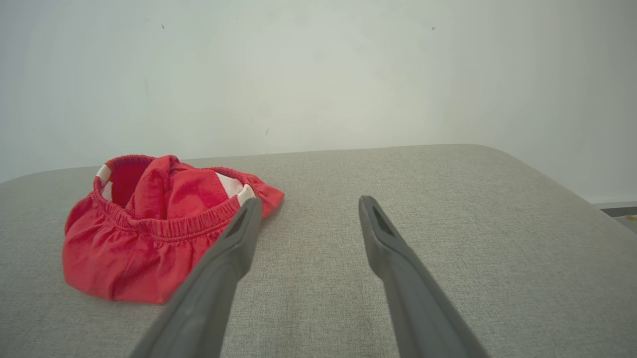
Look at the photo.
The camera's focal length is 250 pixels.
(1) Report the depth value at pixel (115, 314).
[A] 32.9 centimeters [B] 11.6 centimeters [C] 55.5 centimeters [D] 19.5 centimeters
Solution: [D] 19.5 centimeters
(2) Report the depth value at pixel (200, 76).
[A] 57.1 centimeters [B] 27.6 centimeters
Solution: [A] 57.1 centimeters
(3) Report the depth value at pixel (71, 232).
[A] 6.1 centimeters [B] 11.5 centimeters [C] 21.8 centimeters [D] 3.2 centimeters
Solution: [C] 21.8 centimeters
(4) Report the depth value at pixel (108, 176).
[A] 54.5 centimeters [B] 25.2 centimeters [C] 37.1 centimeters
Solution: [B] 25.2 centimeters
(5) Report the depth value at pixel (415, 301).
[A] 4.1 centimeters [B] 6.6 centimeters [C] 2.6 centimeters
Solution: [B] 6.6 centimeters
